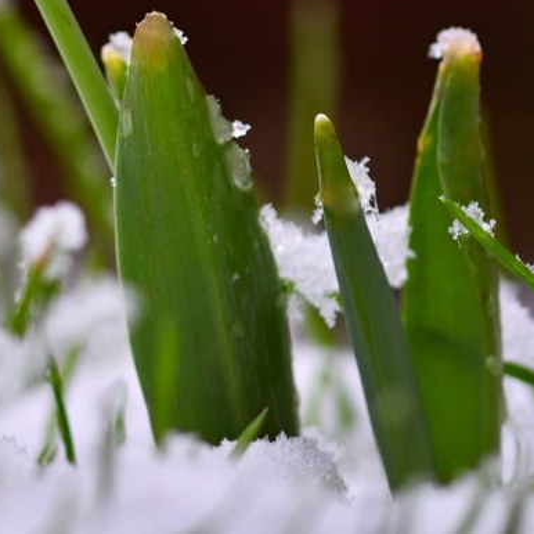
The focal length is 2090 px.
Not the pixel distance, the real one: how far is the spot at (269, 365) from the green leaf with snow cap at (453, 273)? I'd say 1.9 centimetres.
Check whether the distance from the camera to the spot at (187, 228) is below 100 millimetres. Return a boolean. False
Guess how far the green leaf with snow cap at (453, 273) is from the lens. Roughly 18.4 centimetres from the viewpoint.
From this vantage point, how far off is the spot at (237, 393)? 18.0 centimetres, roughly.
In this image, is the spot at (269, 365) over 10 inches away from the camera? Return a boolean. False
